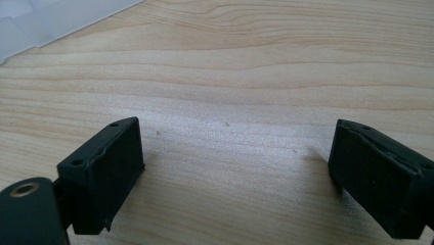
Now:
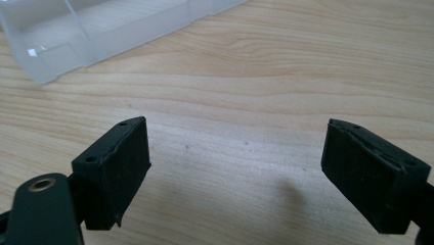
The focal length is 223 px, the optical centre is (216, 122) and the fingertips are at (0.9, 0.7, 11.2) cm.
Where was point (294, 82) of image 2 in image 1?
[281, 51]
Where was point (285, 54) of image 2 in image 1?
[271, 20]
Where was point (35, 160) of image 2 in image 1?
out of view
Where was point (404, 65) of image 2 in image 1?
[409, 26]
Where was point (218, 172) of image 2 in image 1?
[194, 159]
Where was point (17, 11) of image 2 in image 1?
out of view
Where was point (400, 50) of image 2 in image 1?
[404, 9]
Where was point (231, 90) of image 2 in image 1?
[210, 64]
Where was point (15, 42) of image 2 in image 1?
out of view
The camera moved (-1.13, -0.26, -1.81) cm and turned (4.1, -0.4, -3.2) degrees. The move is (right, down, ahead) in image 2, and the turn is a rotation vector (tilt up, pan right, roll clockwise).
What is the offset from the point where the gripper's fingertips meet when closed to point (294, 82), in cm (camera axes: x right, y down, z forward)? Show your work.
Match in image 1: (281, 51)
Lens distortion: small
Corrected for the turn = (281, 51) rotated by (-4.1, 0.4, 3.2) degrees = (285, 72)
Shift in y = 72 − 82 = -10 px
Pixels from centre = 72 − 122 = -50 px
Depth = (focal length × move down − pixels from centre × move ahead) ÷ shift = (223 × (-0.26) − (-50) × (-1.81)) ÷ (-10) = (-57.98 − 90.5) ÷ (-10) = -148.48 ÷ (-10) = 14.8 cm
Right of the camera = (x − centre x) × depth ÷ focal length = (294 − 216) × 14.8 ÷ 223 = 5.2 cm
Down from the camera = (y − centre y) × depth ÷ focal length = (82 − 122) × 14.8 ÷ 223 = -2.7 cm
Offset = (right, down, depth) − fingertips = (5.2, -2.7, 14.8) − (0.9, 0.7, 11.2) = (4.3, -3.4, 3.6) cm
Between the fingers? no
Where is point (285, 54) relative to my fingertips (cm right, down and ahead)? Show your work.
Match in image 1: (271, 20)
Lens distortion: small, but the point shifts too little to triangulate reliably
Depth by eye ≈ 16.5 cm
Right of the camera = (x − centre x) × depth ÷ focal length = (285 − 216) × 16.5 ÷ 223 = 5.1 cm
Down from the camera = (y − centre y) × depth ÷ focal length = (54 − 122) × 16.5 ÷ 223 = -5.0 cm
Offset = (right, down, depth) − fingertips = (5.1, -5.0, 16.5) − (0.9, 0.7, 11.2) = (4.2, -5.7, 5.3) cm
Between the fingers? no
